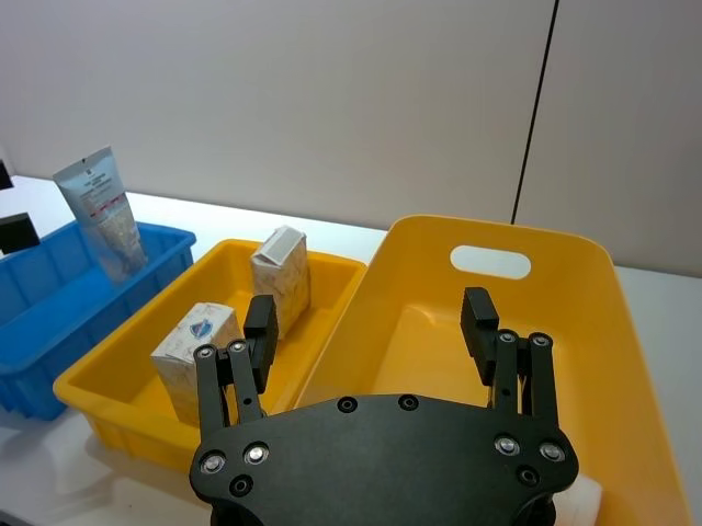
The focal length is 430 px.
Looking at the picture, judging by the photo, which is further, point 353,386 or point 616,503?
point 353,386

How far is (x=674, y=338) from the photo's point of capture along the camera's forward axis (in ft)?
1.524

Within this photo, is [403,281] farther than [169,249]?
No

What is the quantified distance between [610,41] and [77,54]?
2.356 ft

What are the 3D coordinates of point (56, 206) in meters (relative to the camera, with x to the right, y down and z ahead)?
(-0.502, -0.094, 0.724)

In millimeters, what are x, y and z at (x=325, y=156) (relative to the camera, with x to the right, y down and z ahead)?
(-40, -152, 619)

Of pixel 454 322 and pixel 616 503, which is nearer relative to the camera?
pixel 616 503

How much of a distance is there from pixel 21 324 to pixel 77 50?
0.422 metres

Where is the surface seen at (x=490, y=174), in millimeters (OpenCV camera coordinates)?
(180, -114, 563)

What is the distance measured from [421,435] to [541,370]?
0.059 m

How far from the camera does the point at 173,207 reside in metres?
0.717

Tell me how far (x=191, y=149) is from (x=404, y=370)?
49.3 centimetres

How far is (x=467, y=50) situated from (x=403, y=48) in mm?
75

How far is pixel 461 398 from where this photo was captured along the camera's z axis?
398 mm

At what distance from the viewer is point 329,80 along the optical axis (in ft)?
1.822

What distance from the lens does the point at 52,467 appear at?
34.5 centimetres

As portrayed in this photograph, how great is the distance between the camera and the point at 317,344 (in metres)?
0.358

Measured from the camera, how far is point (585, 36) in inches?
17.66

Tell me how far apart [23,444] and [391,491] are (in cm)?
40.3

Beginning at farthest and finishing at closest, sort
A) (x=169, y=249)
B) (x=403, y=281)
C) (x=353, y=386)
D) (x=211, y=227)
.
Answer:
(x=211, y=227) > (x=169, y=249) > (x=403, y=281) > (x=353, y=386)

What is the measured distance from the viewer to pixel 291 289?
43.2cm

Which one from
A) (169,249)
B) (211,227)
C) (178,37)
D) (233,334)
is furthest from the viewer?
(211,227)

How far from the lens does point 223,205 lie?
2.389ft
